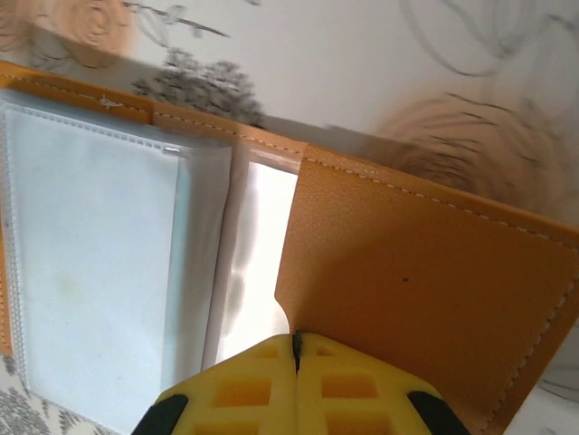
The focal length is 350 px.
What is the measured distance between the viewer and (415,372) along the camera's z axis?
0.257 feet

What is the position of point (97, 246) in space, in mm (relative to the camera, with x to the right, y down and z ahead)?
(-50, 7, 89)

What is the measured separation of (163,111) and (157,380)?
0.072 m

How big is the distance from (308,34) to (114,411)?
119 mm

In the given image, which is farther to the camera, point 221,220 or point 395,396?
point 221,220

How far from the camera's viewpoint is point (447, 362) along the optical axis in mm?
75

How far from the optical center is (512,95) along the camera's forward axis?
0.214 ft

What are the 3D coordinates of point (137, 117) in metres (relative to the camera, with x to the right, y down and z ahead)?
(-0.039, -0.025, 0.087)

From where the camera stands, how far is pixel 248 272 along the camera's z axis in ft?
0.315

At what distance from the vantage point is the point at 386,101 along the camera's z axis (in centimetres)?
7.4

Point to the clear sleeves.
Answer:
(90, 245)

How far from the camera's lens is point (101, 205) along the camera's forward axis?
85 millimetres

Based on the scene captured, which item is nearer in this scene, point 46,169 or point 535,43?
point 535,43

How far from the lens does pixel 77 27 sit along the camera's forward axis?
10.2 centimetres

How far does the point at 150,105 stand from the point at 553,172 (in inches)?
3.49

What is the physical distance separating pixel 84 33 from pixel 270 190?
0.241 ft

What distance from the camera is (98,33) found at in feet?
0.326

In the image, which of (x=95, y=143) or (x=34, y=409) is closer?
(x=95, y=143)
